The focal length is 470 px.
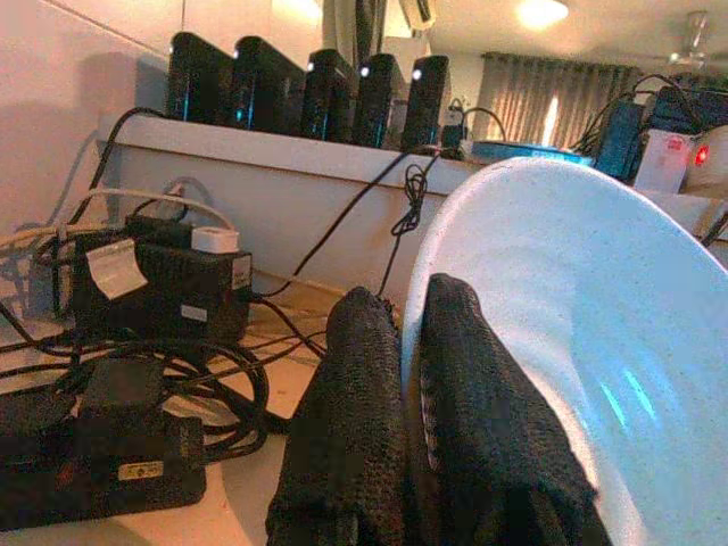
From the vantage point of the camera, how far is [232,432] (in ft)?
1.14

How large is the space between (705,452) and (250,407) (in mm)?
292

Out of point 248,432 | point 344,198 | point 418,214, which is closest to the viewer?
point 248,432

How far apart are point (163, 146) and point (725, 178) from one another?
1.953ft

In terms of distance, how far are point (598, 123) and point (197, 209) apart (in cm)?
47.1

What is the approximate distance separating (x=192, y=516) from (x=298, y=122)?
1.552 feet

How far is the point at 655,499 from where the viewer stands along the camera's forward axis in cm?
14.6

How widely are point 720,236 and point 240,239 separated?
502 mm

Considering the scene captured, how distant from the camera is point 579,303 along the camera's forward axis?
0.17m

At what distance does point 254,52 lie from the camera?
541mm

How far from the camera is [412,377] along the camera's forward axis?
0.08m

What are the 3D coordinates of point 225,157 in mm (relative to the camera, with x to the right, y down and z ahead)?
(-161, -139, 527)

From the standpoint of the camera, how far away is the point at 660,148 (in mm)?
481

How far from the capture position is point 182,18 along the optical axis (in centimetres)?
64.2

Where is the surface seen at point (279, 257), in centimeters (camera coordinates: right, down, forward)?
(-10.1, -2.3, 53.7)

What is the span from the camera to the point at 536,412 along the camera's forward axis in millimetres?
61

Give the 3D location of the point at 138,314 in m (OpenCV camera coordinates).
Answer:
(-0.220, 0.035, 0.443)

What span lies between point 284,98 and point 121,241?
29.3 centimetres

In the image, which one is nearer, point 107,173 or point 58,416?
point 58,416

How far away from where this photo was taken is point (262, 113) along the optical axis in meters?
0.57

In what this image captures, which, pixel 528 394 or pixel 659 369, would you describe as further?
pixel 659 369

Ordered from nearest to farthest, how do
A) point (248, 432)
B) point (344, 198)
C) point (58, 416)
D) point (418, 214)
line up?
point (58, 416) → point (248, 432) → point (418, 214) → point (344, 198)

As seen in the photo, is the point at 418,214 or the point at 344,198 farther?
the point at 344,198
